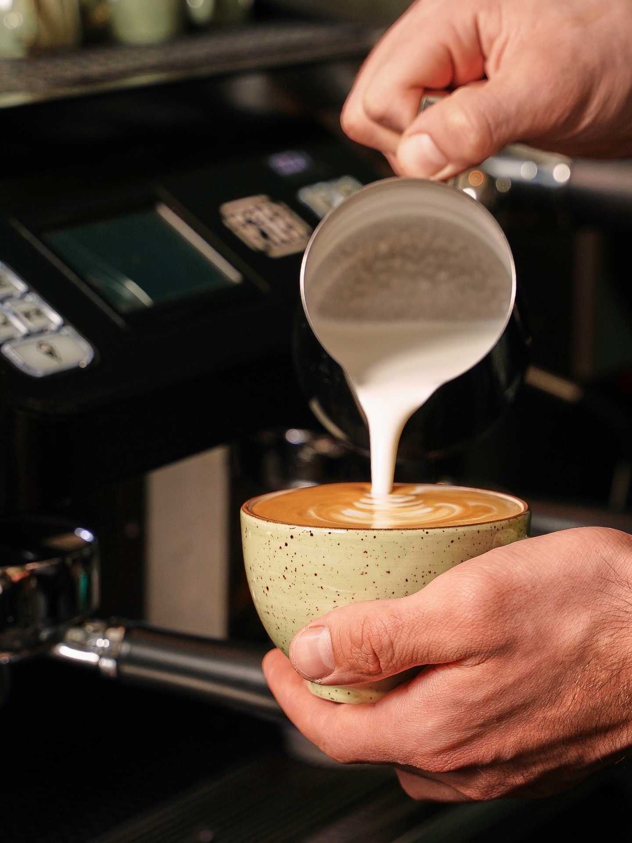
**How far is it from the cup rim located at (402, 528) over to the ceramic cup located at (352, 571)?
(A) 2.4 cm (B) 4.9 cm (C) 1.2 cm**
A

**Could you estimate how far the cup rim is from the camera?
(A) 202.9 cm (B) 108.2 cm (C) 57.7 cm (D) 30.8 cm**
C

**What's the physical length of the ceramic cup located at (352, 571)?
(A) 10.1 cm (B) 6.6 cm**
A

